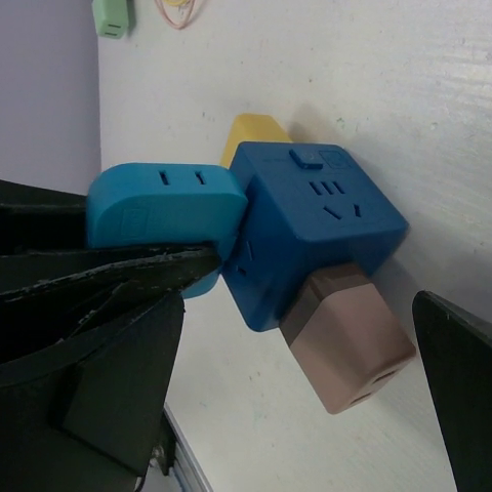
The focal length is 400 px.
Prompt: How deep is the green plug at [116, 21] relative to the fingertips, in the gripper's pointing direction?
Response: approximately 0.359 m

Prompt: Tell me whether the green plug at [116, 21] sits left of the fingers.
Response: yes

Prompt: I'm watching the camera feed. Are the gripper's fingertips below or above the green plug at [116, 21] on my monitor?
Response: below

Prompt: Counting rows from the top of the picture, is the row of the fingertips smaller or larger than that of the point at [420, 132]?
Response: larger

